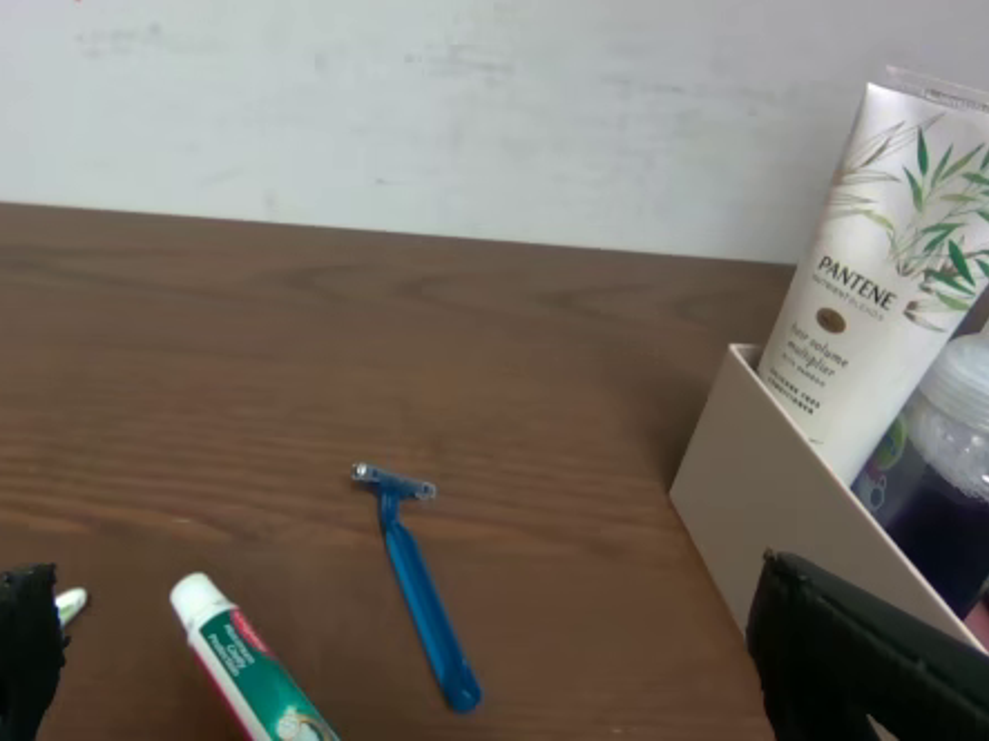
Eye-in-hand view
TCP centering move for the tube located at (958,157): Right by 18 centimetres, then up by 2 centimetres
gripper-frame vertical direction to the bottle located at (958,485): Down
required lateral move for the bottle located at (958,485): Right
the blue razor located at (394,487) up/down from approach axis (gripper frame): Down by 14 centimetres
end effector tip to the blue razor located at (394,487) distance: 26 centimetres
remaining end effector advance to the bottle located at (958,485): 14 centimetres
